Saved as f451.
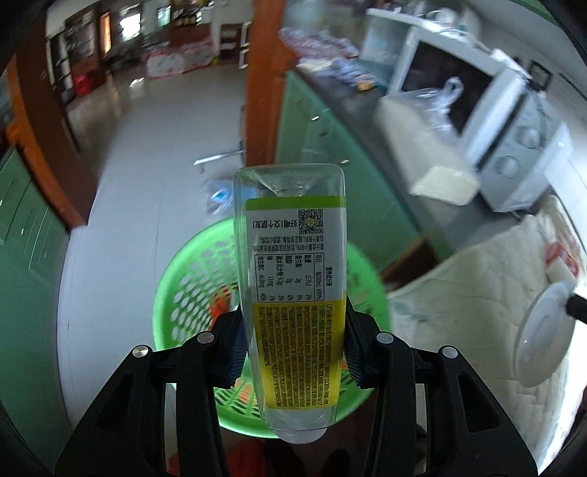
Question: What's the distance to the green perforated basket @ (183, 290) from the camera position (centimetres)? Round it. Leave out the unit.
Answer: 25

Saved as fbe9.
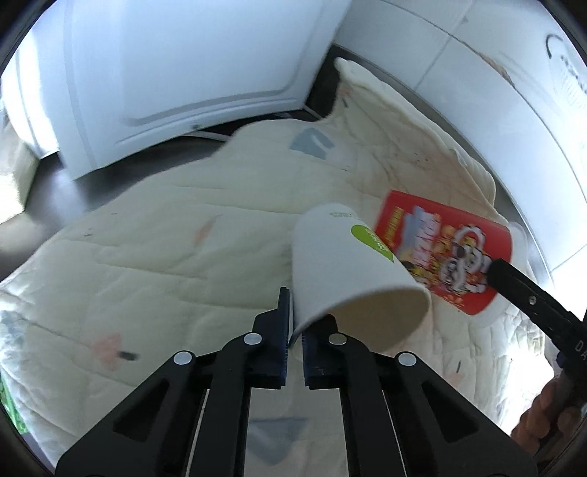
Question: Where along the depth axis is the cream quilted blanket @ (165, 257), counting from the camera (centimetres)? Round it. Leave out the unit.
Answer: 13

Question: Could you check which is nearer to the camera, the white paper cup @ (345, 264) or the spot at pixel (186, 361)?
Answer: spot at pixel (186, 361)

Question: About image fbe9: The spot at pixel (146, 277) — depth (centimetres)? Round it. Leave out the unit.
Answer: 12

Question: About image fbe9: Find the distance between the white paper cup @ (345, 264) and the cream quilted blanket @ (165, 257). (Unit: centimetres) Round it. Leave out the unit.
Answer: 12

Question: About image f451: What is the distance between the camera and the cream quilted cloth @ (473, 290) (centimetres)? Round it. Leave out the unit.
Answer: 21

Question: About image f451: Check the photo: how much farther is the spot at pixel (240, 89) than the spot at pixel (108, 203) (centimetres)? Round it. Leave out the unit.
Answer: 107

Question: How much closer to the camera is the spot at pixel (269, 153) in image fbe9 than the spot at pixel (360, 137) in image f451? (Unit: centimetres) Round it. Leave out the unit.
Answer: 18

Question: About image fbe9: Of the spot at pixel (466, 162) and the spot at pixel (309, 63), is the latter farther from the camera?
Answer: Yes.

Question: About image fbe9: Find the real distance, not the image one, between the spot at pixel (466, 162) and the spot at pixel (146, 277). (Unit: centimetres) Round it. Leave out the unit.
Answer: 28

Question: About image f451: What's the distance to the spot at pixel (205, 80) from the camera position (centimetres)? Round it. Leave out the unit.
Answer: 227

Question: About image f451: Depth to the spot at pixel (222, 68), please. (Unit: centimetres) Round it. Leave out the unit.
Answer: 266

